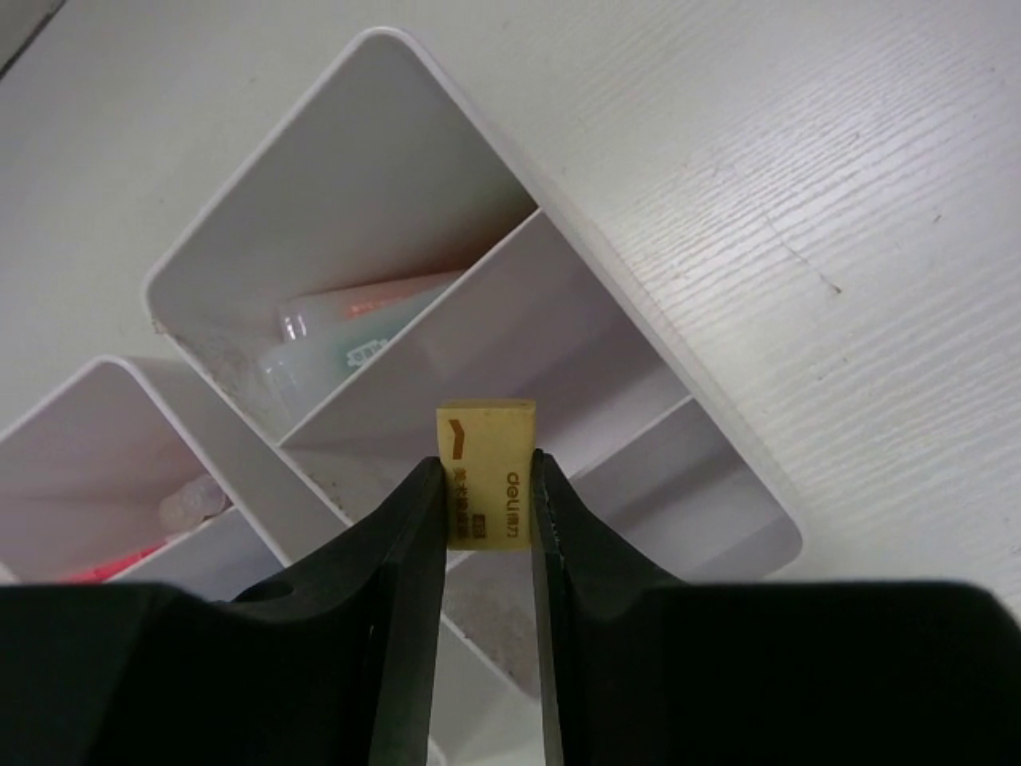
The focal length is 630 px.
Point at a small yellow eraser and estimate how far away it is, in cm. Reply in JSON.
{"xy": [485, 471], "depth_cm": 13.4}
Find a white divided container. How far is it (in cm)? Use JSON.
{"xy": [431, 176], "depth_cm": 16.9}
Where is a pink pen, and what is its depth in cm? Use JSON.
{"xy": [120, 562], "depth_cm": 20.9}
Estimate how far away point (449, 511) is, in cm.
13.5
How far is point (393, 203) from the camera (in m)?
0.17
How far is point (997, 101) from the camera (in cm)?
19.8
